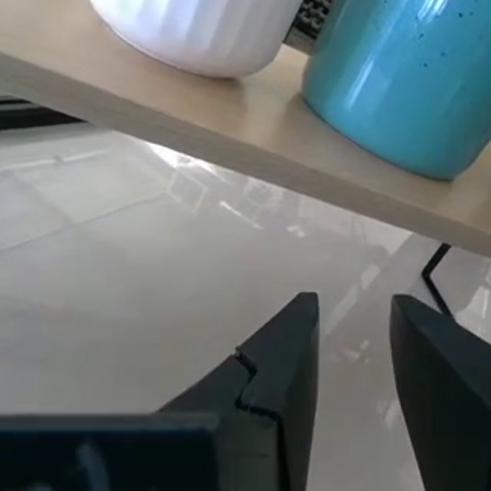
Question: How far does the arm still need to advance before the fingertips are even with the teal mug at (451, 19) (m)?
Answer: ~0.122 meters

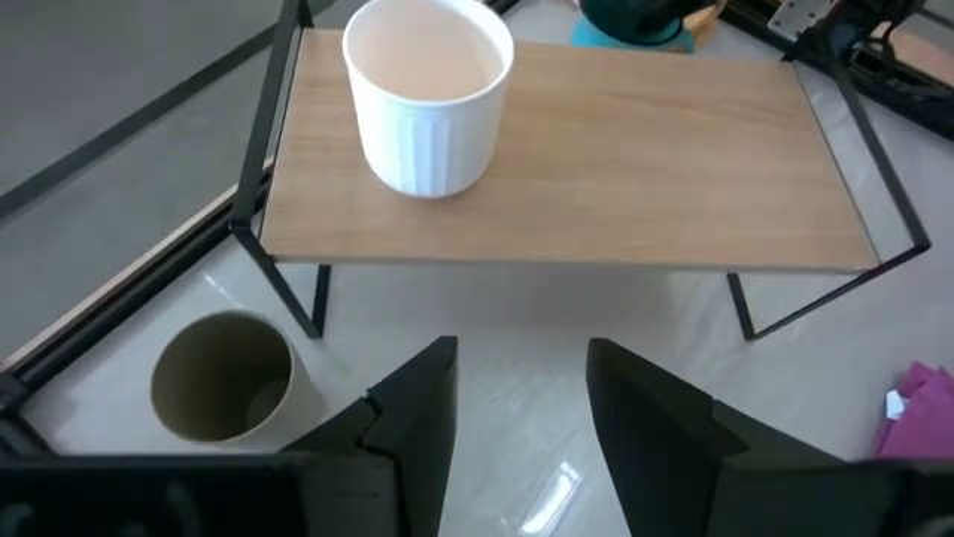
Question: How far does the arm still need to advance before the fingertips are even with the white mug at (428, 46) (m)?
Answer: ~0.210 meters

